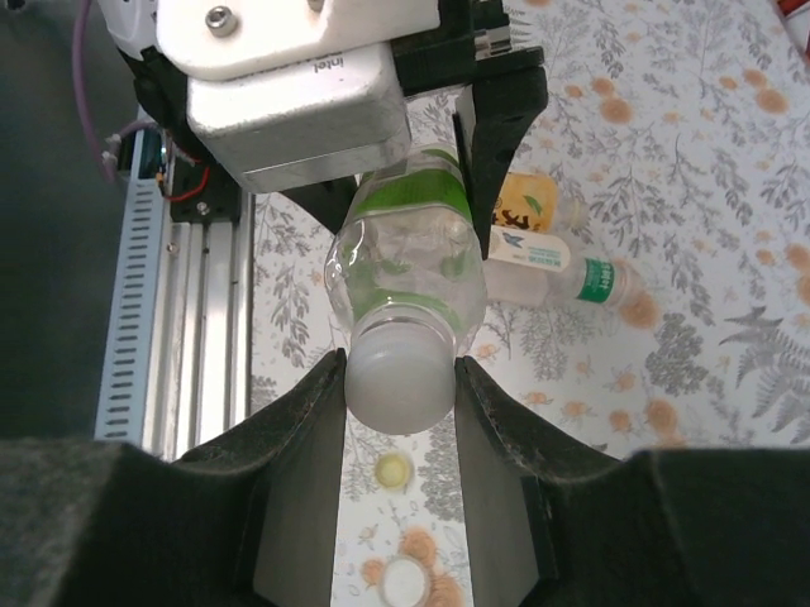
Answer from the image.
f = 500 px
lateral gap from the jaws to the yellow-orange juice bottle @ <525, 204> (inches) ... 4 to the right
the pale yellow cap @ <394, 472> offset from the fingertips along pointing direction (inches) ... 3
depth of the whitish cap @ <399, 372> (inches) ... 5
the small white round cap @ <405, 583> distance from fingertips (inches) ... 13
